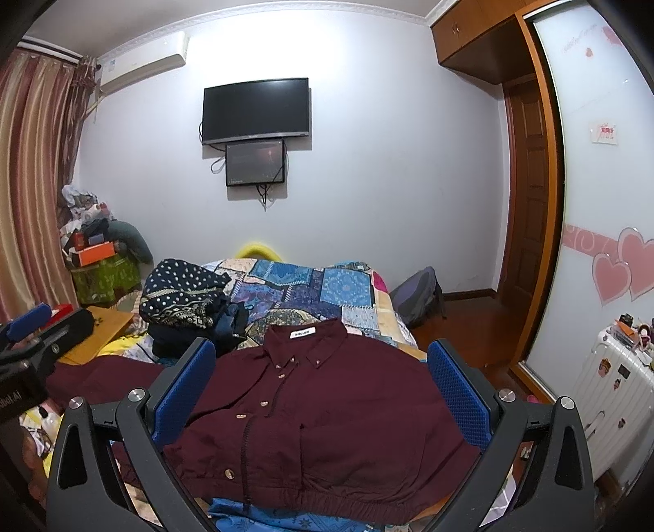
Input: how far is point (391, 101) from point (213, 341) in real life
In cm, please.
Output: 184.2 cm
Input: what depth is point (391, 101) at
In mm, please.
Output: 1472 mm
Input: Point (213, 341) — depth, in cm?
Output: 57.4 cm
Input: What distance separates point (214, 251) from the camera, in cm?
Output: 170.4 cm
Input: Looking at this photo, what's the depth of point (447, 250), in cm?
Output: 186.5 cm
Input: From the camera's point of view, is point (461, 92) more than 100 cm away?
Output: yes
